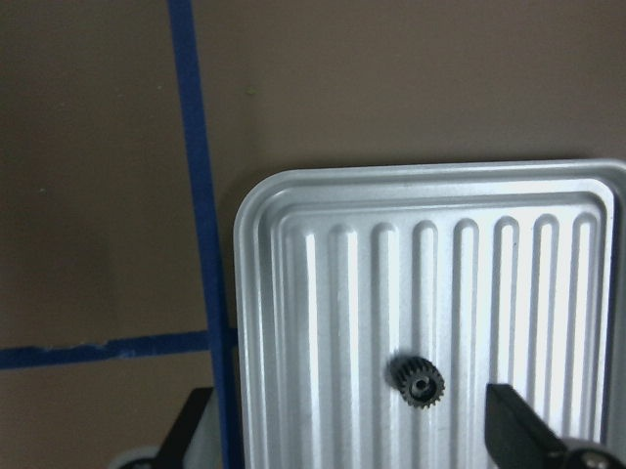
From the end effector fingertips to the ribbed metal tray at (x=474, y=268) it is 0.10 m.
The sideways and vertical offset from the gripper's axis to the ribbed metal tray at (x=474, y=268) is 0.07 m right and 0.03 m up.
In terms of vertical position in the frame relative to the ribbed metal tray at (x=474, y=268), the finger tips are further down.
